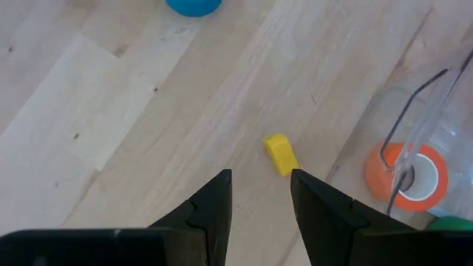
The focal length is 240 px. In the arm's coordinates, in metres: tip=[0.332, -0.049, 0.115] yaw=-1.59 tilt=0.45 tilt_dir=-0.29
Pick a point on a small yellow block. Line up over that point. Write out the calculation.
Small yellow block: at (278, 147)
Spot straight below the gripper: (233, 165)
Error right in the image ≈ 0.037 m
Error up in the image ≈ 0.017 m
Image right, in the arm's axes = (cos(yaw), sin(yaw)) = (cos(-1.59), sin(-1.59)) = (-0.019, -1.000)
Image up, in the arm's axes = (-sin(yaw), cos(yaw)) = (1.000, -0.019)
Move = error right × image right + error up × image up = 0.037 × (-0.019, -1.000) + 0.017 × (1.000, -0.019) = (0.016, -0.037) m
Target = tip + move = (0.332, -0.049) + (0.016, -0.037) = (0.348, -0.086) m
Length of the move = √(0.016² + (-0.037)²) = 0.040 m
Lined up to begin with (within 0.02 m)? 0.040 ≥ 0.02, so no
